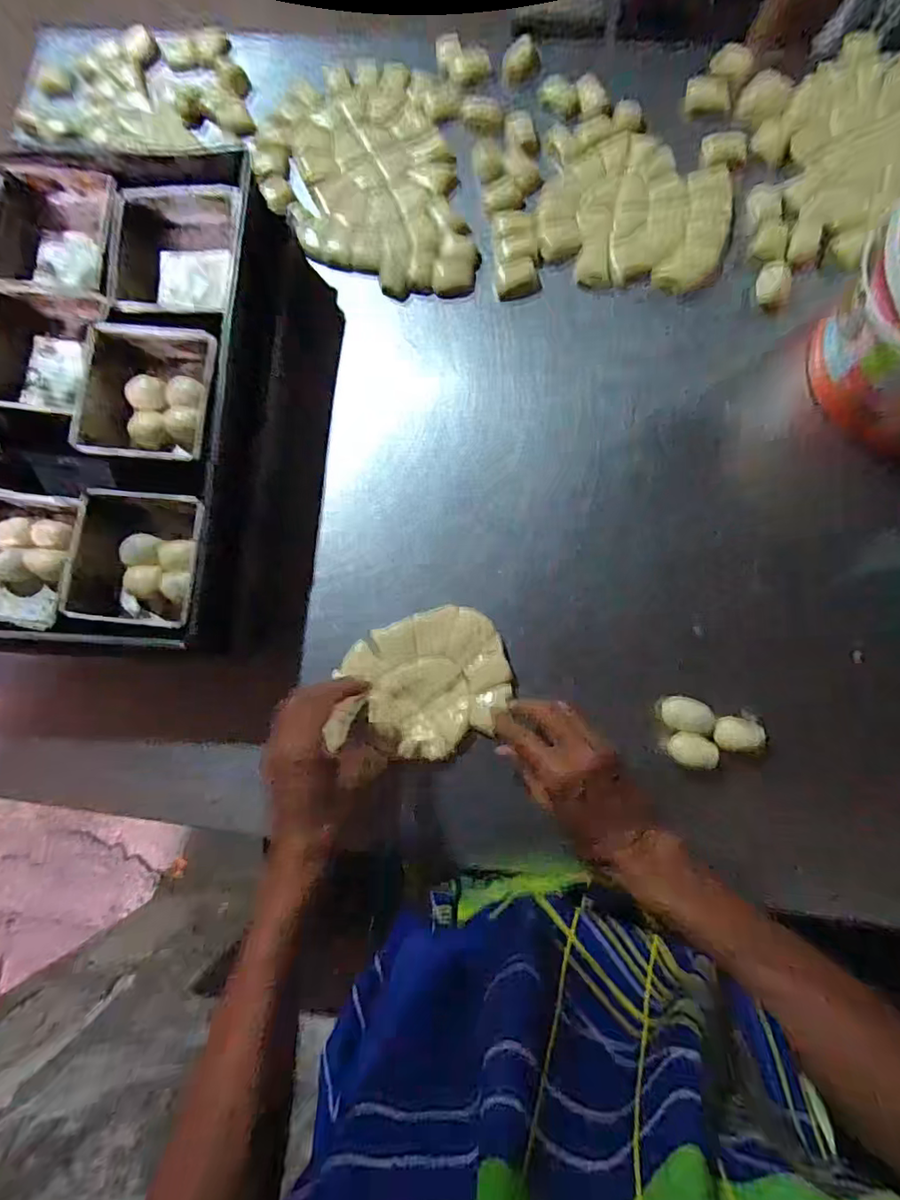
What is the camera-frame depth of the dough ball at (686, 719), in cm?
51.0
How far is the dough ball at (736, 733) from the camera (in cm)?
50.3
